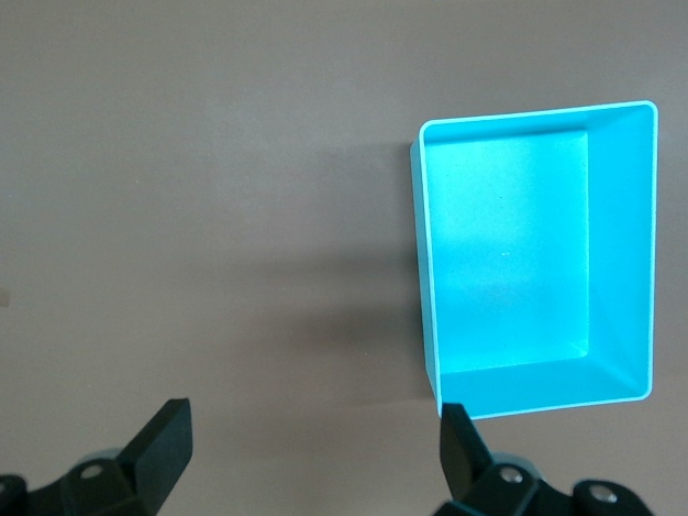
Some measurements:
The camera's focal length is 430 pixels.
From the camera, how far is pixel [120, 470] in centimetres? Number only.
11.1
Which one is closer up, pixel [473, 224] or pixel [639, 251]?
pixel [639, 251]
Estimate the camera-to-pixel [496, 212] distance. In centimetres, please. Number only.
52.8
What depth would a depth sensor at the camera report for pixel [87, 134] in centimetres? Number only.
49.8
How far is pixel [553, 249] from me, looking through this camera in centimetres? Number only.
53.8
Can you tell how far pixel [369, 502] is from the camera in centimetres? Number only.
58.4
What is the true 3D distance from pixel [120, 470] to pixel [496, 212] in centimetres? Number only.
49.8
